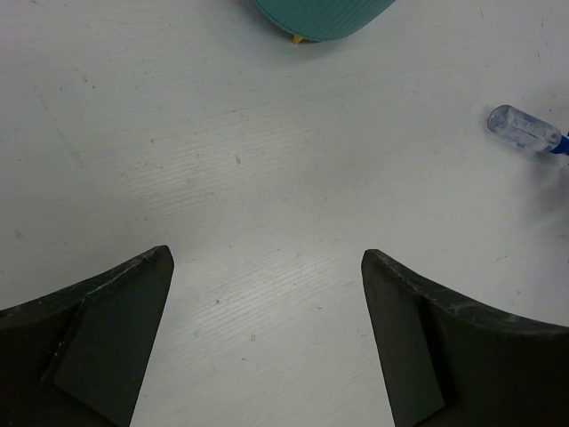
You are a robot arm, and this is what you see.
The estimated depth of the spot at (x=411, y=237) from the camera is 35.8cm.
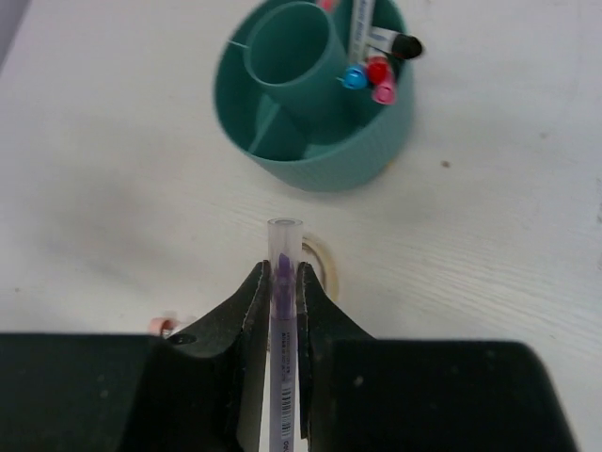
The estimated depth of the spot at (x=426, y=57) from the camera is 33.0cm.
